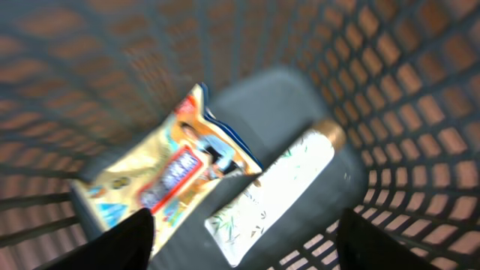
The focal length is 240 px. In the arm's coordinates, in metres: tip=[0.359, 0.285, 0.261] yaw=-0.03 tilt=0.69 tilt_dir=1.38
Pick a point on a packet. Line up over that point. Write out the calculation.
Packet: at (192, 153)
Going straight down, the gripper lands at: (216, 200)
Error right in the picture ≈ -0.031 m
Error up in the picture ≈ 0.054 m
Picture right, in the arm's axes = (cos(yaw), sin(yaw)) = (cos(-0.03), sin(-0.03)) = (1.000, -0.030)
Picture up, in the arm's axes = (-sin(yaw), cos(yaw)) = (0.030, 1.000)
Move = error right × picture right + error up × picture up = -0.031 × (1.000, -0.030) + 0.054 × (0.030, 1.000) = (-0.029, 0.055) m
Goal = tip + move = (0.359, 0.285) + (-0.029, 0.055) = (0.330, 0.340) m
Length of the move = √((-0.029)² + 0.055²) = 0.062 m
Lined up to begin with (within 0.02 m)? 0.062 ≥ 0.02, so no
